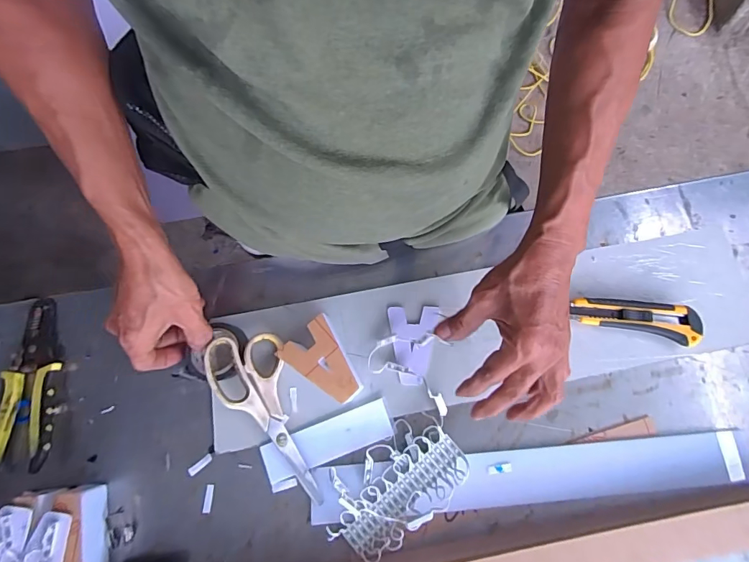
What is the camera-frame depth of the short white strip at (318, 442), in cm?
44.3
